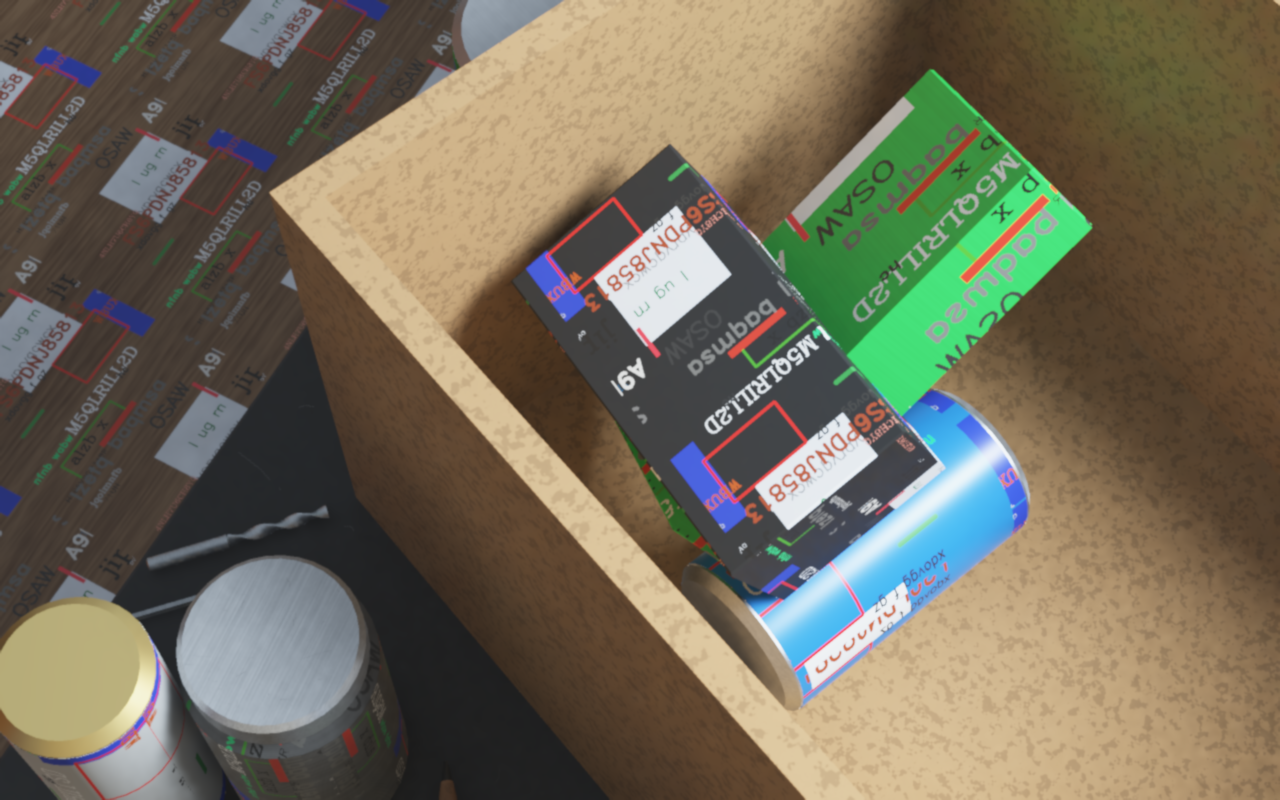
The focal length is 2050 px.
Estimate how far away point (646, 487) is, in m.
0.813
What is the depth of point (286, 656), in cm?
65.5
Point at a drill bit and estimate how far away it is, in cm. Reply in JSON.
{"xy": [230, 540], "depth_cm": 80.0}
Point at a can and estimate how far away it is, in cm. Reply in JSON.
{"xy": [876, 563], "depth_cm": 73.2}
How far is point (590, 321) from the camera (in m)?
0.699
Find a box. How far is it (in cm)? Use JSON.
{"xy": [724, 377], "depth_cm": 67.8}
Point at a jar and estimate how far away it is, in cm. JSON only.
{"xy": [291, 684], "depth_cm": 65.1}
